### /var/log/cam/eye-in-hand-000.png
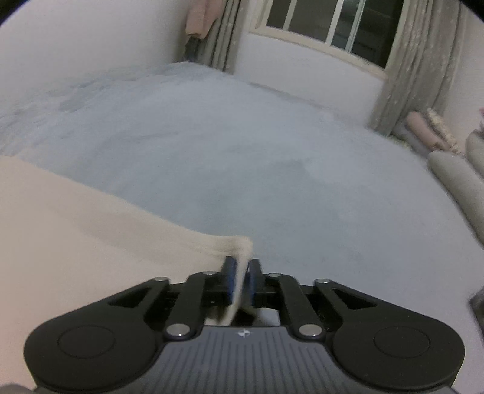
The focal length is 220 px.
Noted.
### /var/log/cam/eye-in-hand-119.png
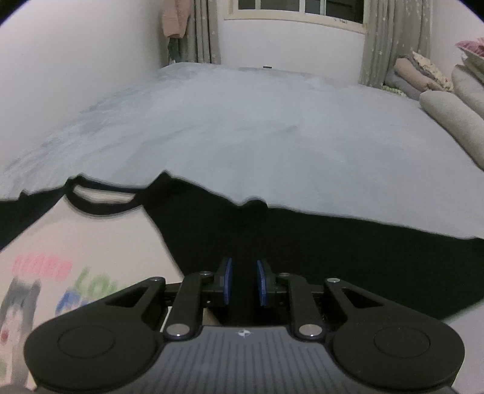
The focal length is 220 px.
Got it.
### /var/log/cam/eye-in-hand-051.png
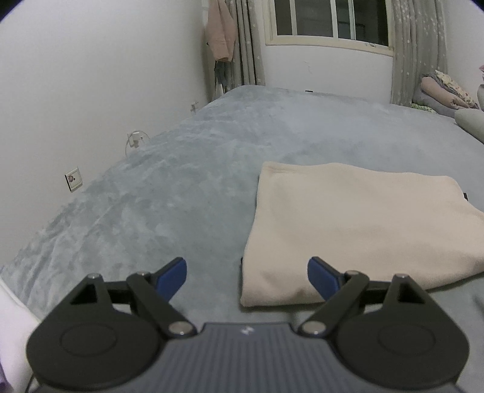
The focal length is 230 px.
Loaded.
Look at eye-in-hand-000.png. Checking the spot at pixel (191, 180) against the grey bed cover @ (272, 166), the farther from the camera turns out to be the grey bed cover @ (272, 166).
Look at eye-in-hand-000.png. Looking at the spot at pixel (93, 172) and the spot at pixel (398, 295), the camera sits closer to the spot at pixel (398, 295).
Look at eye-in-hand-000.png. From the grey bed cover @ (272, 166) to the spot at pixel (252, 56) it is 2.062 meters.
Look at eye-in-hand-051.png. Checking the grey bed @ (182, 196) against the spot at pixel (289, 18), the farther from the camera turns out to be the spot at pixel (289, 18).
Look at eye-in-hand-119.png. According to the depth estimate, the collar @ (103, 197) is 0.231 meters from the camera.
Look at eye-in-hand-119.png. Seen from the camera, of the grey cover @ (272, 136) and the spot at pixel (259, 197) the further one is the grey cover @ (272, 136).
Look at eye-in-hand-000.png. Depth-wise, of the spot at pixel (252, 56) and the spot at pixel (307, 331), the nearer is the spot at pixel (307, 331).
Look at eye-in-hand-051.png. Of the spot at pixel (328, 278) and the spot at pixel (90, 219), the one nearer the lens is the spot at pixel (328, 278).
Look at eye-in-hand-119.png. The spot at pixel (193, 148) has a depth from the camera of 0.338 meters.
